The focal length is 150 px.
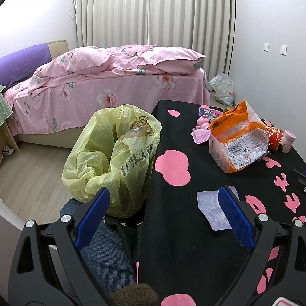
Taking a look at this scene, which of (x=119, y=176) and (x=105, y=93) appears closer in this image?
(x=119, y=176)

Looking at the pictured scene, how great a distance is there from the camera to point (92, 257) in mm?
181

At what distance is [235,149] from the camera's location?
277mm

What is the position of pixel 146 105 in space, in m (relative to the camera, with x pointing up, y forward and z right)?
(0.238, 0.700, -0.036)

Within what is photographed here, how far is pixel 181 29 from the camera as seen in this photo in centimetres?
161.4

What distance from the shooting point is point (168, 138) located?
328 millimetres

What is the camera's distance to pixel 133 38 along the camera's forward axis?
1.83m

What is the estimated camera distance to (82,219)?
2.84 inches

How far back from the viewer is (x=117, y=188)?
261 mm

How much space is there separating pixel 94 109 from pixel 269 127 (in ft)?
2.72

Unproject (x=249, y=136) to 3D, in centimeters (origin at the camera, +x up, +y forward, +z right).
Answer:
(3.5, 26.7, 21.2)

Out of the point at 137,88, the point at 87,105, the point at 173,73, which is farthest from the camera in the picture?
the point at 87,105

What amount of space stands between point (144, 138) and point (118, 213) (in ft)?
0.55

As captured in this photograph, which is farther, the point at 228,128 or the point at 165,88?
the point at 165,88

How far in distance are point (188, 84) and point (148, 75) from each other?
18.8 cm

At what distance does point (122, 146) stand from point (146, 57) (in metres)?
0.51

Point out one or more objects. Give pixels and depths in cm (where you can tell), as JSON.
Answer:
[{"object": "small clear plastic wrapper", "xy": [208, 207]}, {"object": "black table cover", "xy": [188, 246], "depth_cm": 15.8}, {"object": "yellow trash bag", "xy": [108, 162]}]

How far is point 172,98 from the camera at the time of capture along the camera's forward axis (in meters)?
0.66
